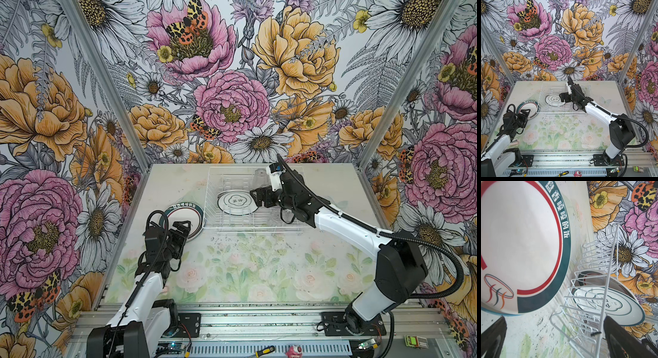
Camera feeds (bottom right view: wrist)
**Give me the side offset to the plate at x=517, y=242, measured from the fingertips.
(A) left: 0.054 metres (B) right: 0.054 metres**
A

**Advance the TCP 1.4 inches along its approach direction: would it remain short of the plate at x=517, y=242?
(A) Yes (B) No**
A

